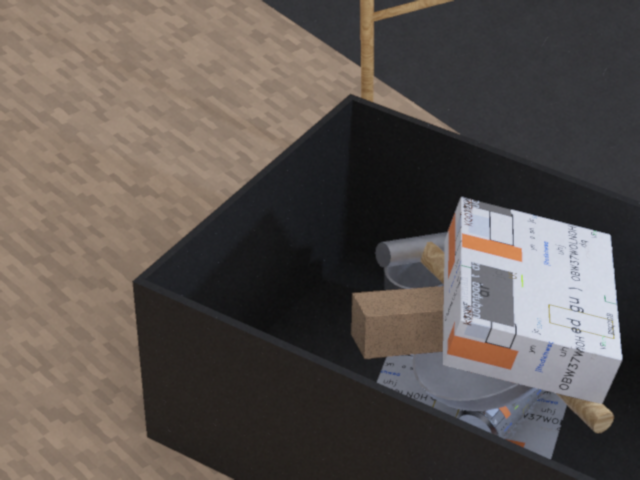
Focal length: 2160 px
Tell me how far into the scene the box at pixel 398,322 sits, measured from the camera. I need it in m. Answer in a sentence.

I'd say 2.21 m.

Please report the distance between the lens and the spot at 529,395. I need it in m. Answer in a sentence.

The depth is 2.32 m.

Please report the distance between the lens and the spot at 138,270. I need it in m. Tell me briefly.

About 2.57 m from the camera.

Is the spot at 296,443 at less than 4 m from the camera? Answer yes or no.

yes

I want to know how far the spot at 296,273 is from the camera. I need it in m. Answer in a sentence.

The spot at 296,273 sits about 2.48 m away.

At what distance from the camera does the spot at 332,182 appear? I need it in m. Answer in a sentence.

I'd estimate 2.48 m.

